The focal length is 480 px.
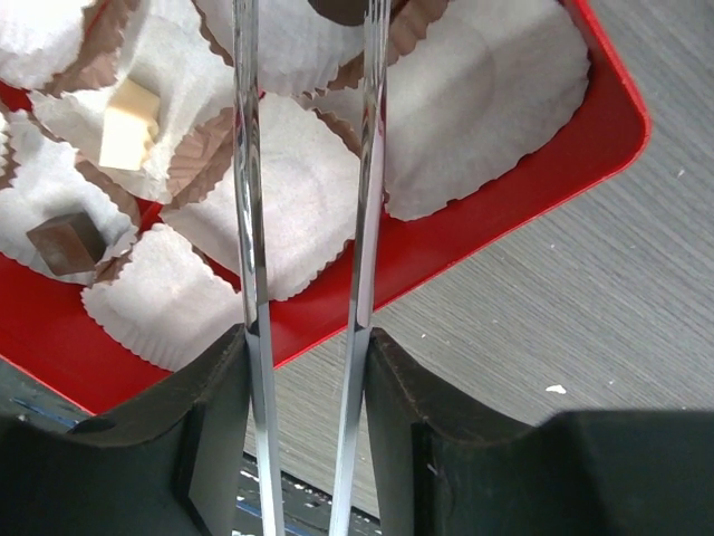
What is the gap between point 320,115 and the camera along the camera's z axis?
177mm

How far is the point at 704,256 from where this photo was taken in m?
0.218

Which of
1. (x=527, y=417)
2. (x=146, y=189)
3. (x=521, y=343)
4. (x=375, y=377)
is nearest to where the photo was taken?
(x=375, y=377)

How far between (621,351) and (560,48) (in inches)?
6.44

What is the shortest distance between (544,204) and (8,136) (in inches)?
7.79

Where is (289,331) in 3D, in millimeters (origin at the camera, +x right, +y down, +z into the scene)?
(-29, 27, 202)

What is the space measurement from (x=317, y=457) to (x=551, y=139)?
26.4 cm

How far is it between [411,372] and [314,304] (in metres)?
0.107

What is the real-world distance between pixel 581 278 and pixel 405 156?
0.350 feet

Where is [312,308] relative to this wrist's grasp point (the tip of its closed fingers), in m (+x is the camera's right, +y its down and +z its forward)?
(-0.003, -0.003, 0.056)

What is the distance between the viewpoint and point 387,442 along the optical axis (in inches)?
3.68

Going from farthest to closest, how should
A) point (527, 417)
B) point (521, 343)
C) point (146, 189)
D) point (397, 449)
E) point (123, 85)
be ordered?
point (527, 417) → point (521, 343) → point (146, 189) → point (123, 85) → point (397, 449)

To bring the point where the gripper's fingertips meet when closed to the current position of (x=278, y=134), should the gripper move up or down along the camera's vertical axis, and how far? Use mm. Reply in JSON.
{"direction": "up", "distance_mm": 72}

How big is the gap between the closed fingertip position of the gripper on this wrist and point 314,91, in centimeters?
8.4

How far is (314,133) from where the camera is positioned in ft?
0.602

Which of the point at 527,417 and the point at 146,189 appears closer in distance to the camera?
the point at 146,189

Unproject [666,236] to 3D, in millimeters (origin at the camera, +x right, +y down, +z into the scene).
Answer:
(130, -13, 214)

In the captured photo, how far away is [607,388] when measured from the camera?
0.272 meters

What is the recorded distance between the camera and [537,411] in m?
0.289

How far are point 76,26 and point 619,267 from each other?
24.0cm

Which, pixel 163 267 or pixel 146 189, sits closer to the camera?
pixel 146 189

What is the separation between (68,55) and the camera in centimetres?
16.4

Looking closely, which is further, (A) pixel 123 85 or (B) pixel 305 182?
(B) pixel 305 182

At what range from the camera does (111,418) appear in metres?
0.074

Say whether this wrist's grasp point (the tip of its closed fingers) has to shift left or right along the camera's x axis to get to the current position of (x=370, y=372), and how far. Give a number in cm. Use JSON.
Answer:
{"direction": "right", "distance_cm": 1.9}

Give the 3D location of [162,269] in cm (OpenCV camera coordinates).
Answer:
(-9.9, 0.1, 23.7)

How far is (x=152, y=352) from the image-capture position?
0.839ft
